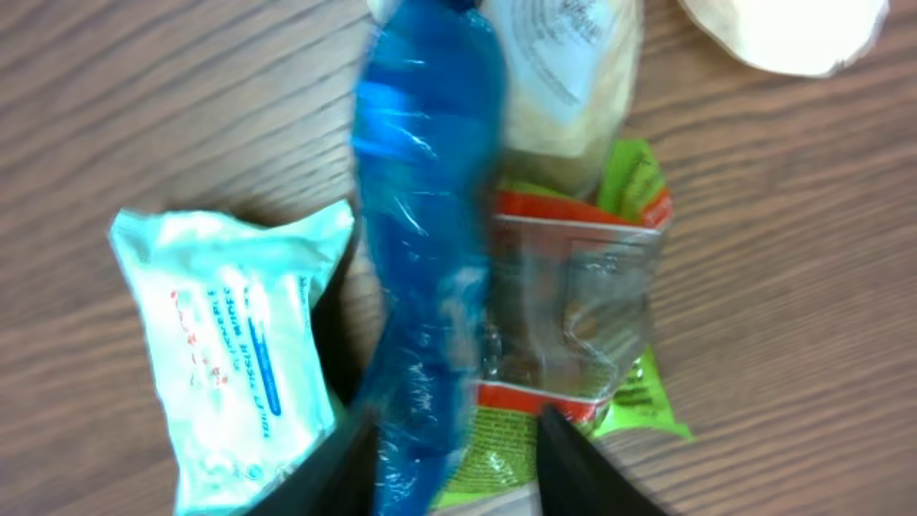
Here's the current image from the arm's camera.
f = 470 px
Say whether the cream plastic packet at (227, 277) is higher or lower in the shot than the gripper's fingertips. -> In the shot, the cream plastic packet at (227, 277) appears higher than the gripper's fingertips.
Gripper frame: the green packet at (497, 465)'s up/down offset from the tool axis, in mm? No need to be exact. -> Moving 76 mm down aligns it.
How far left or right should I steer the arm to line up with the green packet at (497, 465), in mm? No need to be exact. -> 16 mm to the right, more or less.
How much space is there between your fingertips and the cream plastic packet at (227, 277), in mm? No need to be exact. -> approx 108 mm
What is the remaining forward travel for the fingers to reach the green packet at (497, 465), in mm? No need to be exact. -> Approx. 57 mm.
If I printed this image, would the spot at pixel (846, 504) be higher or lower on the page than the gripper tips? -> In the image, the spot at pixel (846, 504) appears lower than the gripper tips.
